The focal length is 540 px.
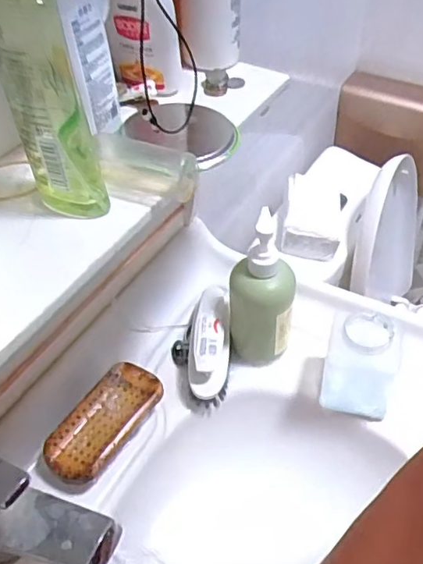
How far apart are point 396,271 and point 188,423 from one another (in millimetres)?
761

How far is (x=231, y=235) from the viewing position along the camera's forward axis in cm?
90.8

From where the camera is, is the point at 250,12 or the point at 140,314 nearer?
the point at 140,314

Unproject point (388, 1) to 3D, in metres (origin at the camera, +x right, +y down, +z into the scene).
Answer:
(0.350, -0.549, 1.074)

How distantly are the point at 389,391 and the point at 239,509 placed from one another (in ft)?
0.699

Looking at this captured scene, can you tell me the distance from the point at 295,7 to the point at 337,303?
484mm

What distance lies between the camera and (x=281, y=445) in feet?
1.964

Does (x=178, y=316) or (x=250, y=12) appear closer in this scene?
(x=178, y=316)

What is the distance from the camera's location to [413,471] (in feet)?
1.093

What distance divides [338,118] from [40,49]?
37.89 inches

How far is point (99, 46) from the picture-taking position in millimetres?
379

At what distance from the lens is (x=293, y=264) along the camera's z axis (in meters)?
0.873

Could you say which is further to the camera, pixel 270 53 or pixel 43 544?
pixel 270 53

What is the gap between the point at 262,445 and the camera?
59.8 cm

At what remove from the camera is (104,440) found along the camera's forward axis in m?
0.516

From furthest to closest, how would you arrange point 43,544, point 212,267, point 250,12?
point 250,12, point 212,267, point 43,544

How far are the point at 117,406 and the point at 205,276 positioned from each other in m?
0.213

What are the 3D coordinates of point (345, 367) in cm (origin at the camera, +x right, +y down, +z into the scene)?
(14.5, 9.3, 56.5)

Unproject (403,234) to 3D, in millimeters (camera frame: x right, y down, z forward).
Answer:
(403, -99, 1101)

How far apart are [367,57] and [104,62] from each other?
90.4 cm

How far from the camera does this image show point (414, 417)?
56.3cm

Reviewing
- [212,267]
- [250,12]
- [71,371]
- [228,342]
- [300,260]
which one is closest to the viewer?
[71,371]

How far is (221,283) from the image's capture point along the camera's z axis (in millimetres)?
691
